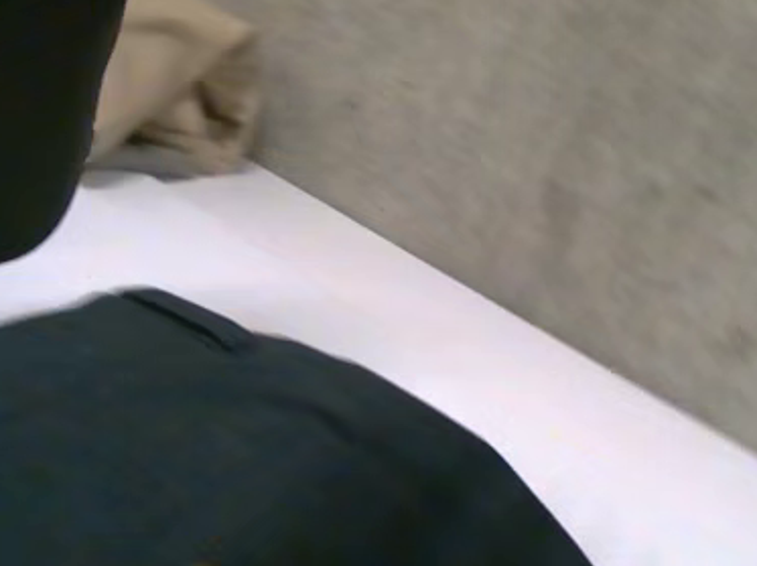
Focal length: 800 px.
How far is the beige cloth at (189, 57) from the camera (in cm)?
70.4
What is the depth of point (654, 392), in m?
0.66
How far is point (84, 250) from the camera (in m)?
0.49
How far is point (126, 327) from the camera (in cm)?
40.3
